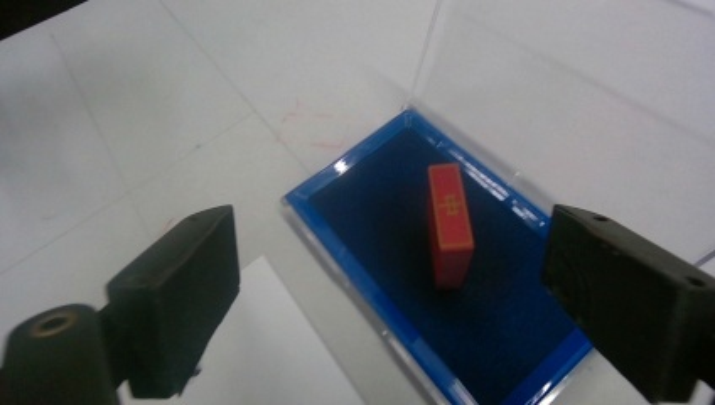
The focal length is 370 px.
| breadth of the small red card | 0.5 in. |
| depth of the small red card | 4.6 in. |
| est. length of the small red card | 1.9 in. |
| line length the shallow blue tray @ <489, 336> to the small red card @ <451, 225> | 2.0 in. |
